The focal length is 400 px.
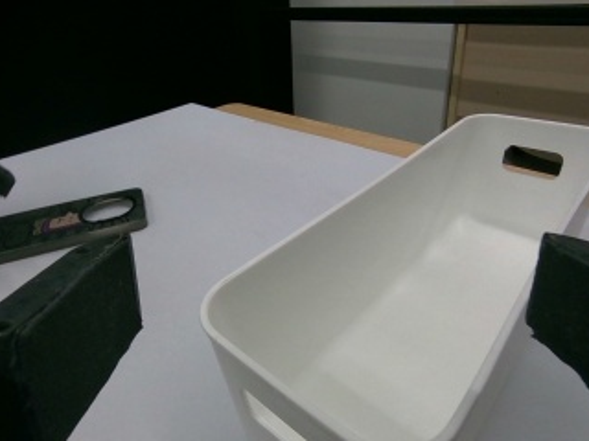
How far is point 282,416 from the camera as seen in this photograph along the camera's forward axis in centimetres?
12.9

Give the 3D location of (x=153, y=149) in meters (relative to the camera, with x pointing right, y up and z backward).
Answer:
(-0.202, 0.101, -0.572)

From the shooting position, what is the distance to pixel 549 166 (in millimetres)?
1752

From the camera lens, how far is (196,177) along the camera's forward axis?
476 millimetres

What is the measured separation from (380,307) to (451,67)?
1433mm

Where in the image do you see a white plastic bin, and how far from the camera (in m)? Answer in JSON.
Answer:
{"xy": [420, 276], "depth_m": 0.292}

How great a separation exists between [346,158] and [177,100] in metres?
1.010

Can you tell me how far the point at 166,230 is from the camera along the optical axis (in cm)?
37.8

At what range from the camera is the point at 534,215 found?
1.020 ft

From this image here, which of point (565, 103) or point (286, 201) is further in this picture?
point (565, 103)

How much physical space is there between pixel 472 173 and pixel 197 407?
266mm

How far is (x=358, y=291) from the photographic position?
9.81 inches

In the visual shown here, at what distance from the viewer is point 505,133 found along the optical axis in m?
0.302

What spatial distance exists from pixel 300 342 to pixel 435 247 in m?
0.155

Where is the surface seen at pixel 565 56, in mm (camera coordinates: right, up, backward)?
(838, 509, -1222)

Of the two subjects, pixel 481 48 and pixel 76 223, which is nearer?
pixel 76 223

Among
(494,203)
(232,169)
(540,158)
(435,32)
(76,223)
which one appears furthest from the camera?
(540,158)

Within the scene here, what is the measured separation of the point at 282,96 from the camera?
1.711 metres
